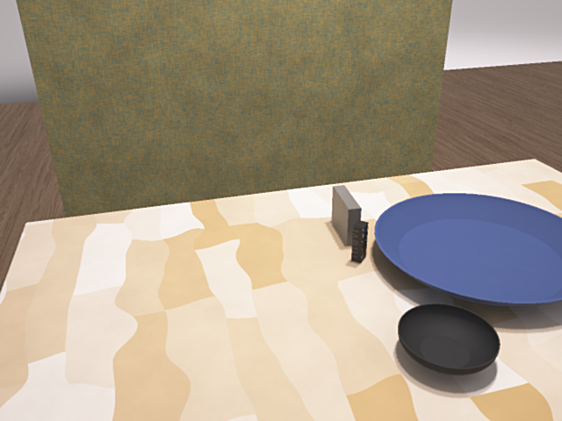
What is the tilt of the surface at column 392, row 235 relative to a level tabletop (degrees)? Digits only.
39

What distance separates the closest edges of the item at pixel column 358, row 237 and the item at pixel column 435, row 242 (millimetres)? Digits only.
9

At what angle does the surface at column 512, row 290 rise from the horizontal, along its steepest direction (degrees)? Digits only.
0

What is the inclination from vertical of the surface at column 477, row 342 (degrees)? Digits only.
60

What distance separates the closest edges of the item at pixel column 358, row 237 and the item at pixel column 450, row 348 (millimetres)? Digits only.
123

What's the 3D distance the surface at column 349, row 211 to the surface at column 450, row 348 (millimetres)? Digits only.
216

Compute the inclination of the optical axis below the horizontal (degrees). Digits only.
27

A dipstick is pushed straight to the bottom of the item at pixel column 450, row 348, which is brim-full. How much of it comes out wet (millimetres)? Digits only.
22

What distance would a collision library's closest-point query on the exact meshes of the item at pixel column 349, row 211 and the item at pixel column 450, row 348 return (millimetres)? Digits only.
165

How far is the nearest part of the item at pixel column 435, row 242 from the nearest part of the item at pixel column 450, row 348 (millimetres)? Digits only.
14

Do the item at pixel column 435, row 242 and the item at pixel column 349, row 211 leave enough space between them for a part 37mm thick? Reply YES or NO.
NO

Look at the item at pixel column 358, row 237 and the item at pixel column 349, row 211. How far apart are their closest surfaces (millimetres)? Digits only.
21

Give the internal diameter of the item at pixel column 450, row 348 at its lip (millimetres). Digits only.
90

